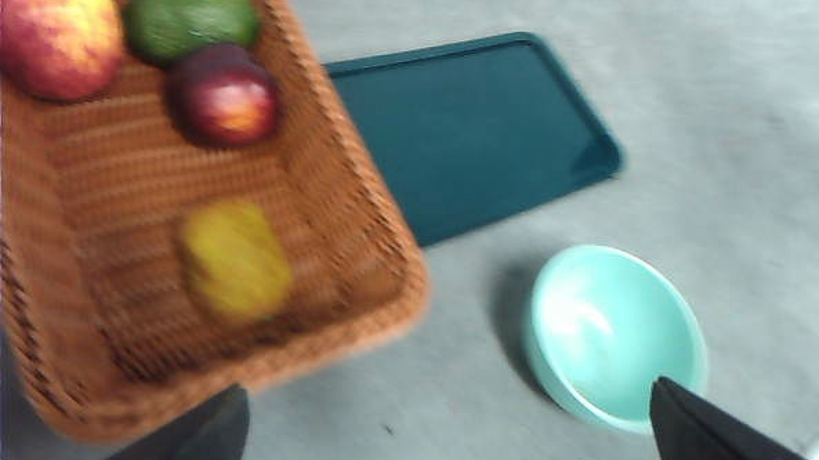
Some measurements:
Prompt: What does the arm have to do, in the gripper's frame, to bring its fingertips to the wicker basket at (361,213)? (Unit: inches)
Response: left: 2.2 in, then down: 1.6 in, then forward: 10.1 in

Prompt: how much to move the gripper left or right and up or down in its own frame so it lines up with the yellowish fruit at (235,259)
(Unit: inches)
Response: left: 4.5 in, then down: 1.9 in

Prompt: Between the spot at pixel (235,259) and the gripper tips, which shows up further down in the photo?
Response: the gripper tips

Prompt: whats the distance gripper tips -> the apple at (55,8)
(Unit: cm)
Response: 33.9 cm

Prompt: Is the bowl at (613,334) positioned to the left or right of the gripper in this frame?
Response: right

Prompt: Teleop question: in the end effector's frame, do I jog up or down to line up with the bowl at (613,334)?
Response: down

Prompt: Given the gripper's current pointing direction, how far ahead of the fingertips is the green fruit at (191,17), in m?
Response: 0.306 m

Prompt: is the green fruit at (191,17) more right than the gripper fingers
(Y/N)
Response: N

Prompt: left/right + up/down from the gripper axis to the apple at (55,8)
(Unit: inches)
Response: left: 8.4 in, then up: 2.9 in

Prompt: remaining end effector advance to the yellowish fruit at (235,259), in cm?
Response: 19.9 cm

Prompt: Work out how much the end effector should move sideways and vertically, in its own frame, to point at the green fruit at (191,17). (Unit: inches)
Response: left: 6.3 in, then up: 2.7 in

